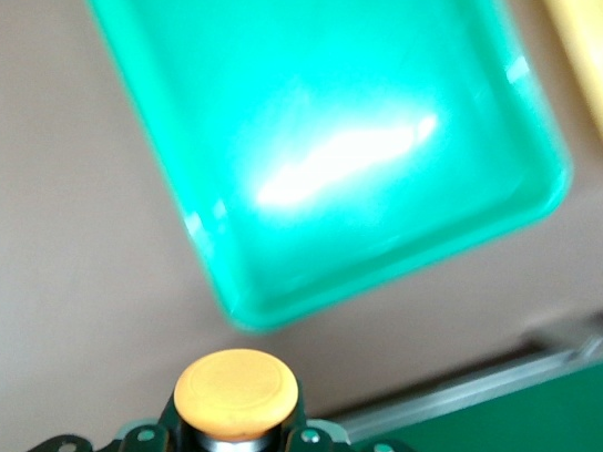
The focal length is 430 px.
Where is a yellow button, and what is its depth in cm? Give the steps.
Position in the image: (234, 393)
Edge pixels: (174, 394), (297, 394)
Size in the image = 297 − 174 = 123 px
True size ≈ 3.8 cm
Distance from the camera = focal length × true size ÷ size in the image = 430 × 3.8 ÷ 123 = 13.3 cm
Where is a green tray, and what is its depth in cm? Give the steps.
Position in the image: (349, 131)
Edge pixels: (161, 161), (507, 19)
Size in the image = √((507 − 161)² + (161 − 19)²) = 374 px
True size ≈ 25.3 cm
Distance from the camera = focal length × true size ÷ size in the image = 430 × 25.3 ÷ 374 = 29.1 cm
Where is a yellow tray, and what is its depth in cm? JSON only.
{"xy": [585, 8], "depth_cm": 28.9}
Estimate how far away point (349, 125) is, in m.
0.316
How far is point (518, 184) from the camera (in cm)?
30.1
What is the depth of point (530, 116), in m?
0.283
